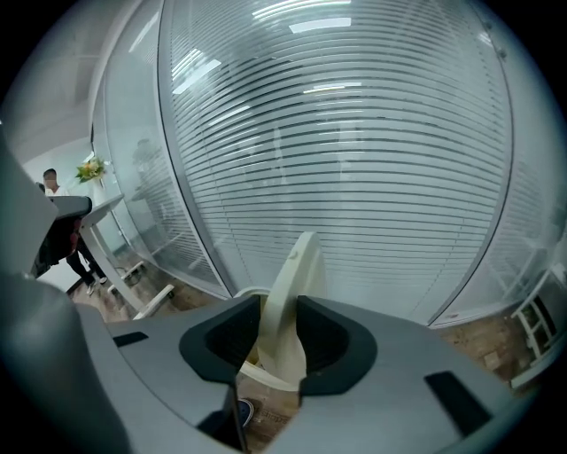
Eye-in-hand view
Say the depth of point (332, 232).
Options: 317mm | 604mm
-> 317mm
distance camera point (403, 168)
Options: 99mm | 195mm | 384mm | 757mm
-> 195mm
How far off is point (235, 143) from whoever took this picture?
Options: 279mm | 470mm | 166mm | 99mm
-> 279mm
In this image, which is closer: point (326, 348) or point (338, 223)?
Options: point (338, 223) | point (326, 348)
-> point (326, 348)
How far back from the lens is point (296, 121)?
Options: 139mm | 220mm
-> 220mm
